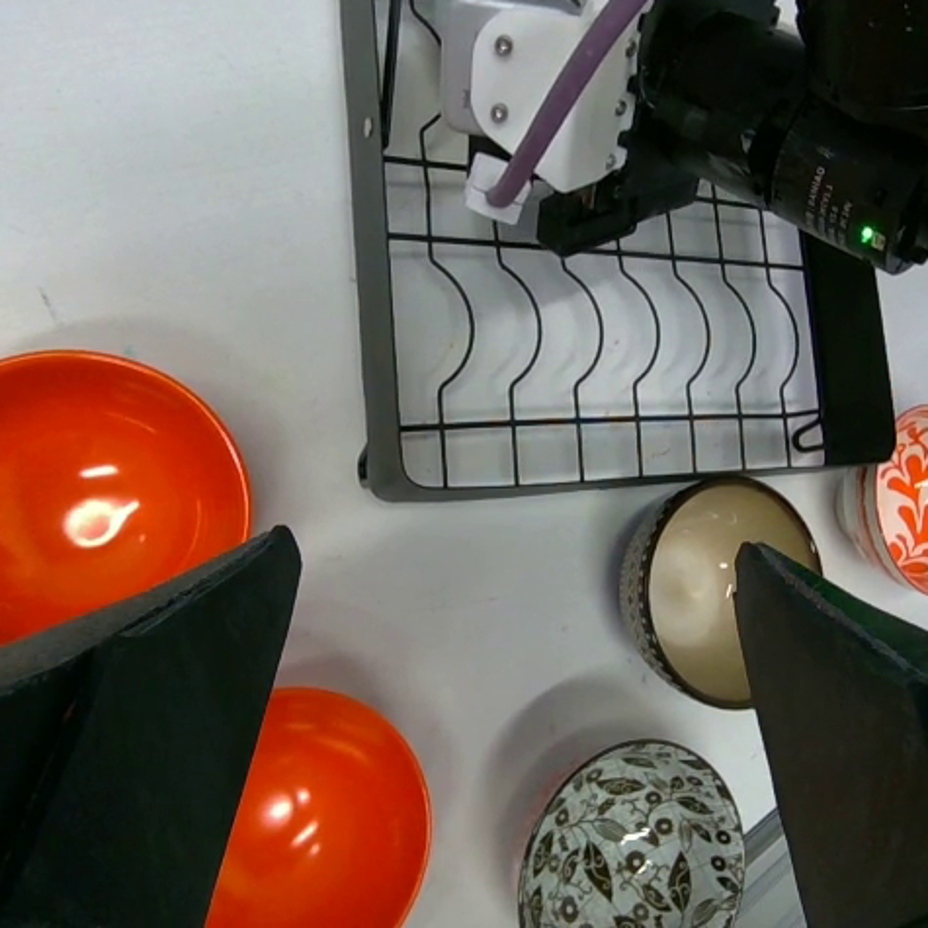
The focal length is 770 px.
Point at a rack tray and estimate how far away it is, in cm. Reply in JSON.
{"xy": [714, 342], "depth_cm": 43.4}
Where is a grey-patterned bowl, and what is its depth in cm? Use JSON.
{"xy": [635, 844], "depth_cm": 38.1}
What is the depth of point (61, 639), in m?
0.09
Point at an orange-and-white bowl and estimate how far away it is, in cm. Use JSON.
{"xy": [919, 512], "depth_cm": 49.8}
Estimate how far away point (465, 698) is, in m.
0.36
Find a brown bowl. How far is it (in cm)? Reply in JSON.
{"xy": [678, 577], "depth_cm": 41.7}
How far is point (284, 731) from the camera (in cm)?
29.6
